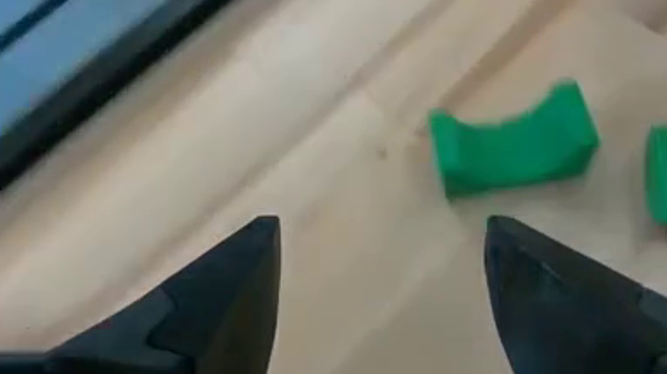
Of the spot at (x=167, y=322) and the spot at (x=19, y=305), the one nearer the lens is the spot at (x=167, y=322).
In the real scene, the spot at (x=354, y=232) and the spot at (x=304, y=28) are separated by 11.7 cm, point to point.
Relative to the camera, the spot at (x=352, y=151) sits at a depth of 26.0 cm.
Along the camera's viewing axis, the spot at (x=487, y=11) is 27.3 cm out.
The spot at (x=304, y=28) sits 29.4 cm from the camera.
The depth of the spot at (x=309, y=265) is 24.5 cm.
